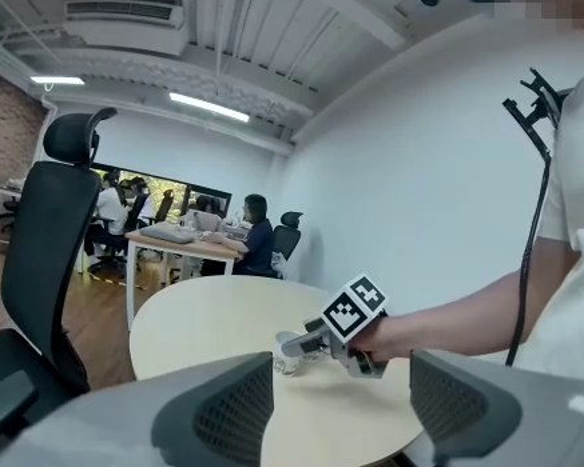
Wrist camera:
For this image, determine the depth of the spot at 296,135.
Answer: 332.6 cm.
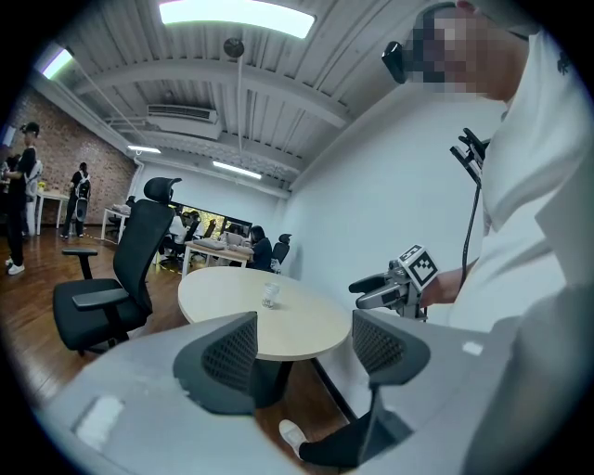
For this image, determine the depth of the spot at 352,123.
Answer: 136.1 cm.
